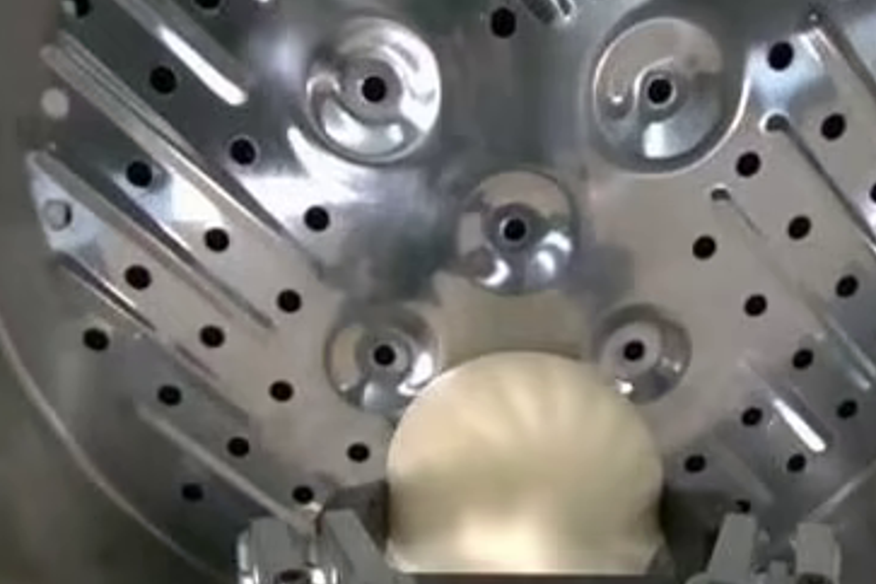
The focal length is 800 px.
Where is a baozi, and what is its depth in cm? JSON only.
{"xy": [522, 466], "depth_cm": 23.5}
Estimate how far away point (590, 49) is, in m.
0.200
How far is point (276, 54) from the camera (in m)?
0.194
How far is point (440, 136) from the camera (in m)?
0.205
